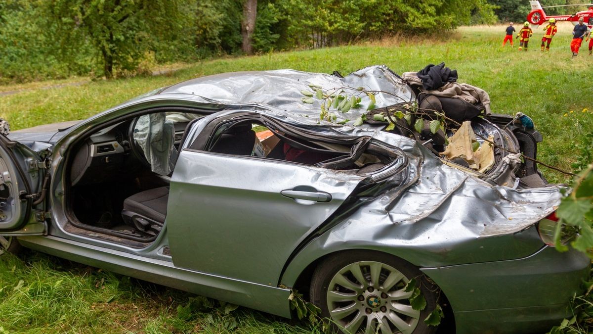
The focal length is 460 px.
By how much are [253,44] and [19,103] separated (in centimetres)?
2054

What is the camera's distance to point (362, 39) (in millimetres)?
26078

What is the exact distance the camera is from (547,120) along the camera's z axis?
20.9ft

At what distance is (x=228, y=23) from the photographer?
29.6m

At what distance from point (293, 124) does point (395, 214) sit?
0.89 meters

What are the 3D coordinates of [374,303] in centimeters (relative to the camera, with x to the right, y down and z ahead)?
(42, 74, 249)

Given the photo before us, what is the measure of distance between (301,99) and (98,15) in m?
14.2

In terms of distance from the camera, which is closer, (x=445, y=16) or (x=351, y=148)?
(x=351, y=148)

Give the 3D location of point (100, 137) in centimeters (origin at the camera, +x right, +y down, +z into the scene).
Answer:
(-158, -24, 373)

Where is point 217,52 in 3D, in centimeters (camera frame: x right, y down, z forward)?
(-518, -749, 3012)

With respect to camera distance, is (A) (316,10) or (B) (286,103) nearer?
(B) (286,103)

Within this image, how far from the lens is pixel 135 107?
310 cm

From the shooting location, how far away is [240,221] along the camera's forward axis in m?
2.59

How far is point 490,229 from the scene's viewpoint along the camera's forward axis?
223 centimetres

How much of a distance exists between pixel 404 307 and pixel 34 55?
24828mm

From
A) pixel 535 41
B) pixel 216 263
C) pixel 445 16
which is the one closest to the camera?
pixel 216 263

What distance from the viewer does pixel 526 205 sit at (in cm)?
243

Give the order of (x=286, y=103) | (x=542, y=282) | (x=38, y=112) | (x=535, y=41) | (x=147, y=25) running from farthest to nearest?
1. (x=535, y=41)
2. (x=147, y=25)
3. (x=38, y=112)
4. (x=286, y=103)
5. (x=542, y=282)

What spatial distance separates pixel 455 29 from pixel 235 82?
28.0 meters

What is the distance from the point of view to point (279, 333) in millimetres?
2775

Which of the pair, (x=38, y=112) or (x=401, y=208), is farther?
(x=38, y=112)

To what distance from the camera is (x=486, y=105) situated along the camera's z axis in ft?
13.7

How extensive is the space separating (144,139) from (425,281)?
7.88ft
